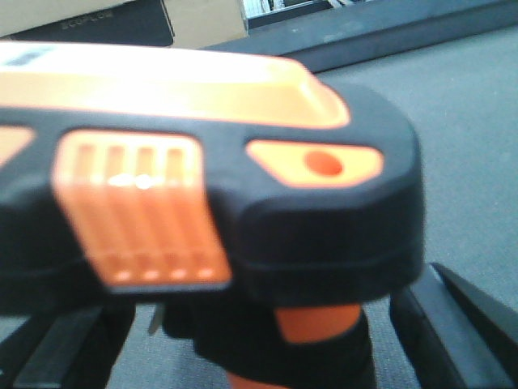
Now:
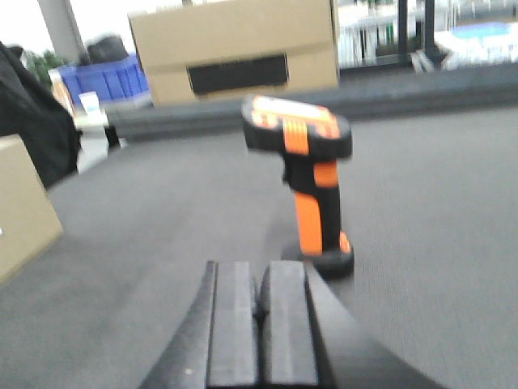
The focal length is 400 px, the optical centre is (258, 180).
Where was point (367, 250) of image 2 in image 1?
out of view
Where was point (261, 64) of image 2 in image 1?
[125, 14]
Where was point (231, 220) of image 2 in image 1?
hidden
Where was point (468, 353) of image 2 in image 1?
out of view
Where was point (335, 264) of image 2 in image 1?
out of view
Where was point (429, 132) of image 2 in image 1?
[393, 87]
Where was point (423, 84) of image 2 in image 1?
[366, 20]
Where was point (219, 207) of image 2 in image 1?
hidden
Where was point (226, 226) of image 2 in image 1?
hidden
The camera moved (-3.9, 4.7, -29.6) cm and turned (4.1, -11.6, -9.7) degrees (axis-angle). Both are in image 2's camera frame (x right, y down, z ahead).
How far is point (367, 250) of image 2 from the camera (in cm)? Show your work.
In image 1: out of view, so can't triangulate
Estimated depth ≈ 45.1 cm
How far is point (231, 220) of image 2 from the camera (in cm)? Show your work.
In image 1: hidden, so can't triangulate
Estimated depth ≈ 57.0 cm
